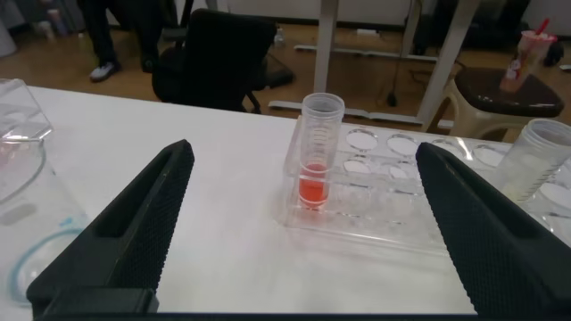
Q: What's the spatial distance between the point at <405, 45> and the point at <492, 119>, in feet?
A: 5.1ft.
Q: Which one is farther, camera-wise: the point at <492, 119> or the point at <553, 19>?
A: The point at <553, 19>.
Q: How far from the camera would you say the point at <442, 19> is, in feet?
A: 7.8ft.
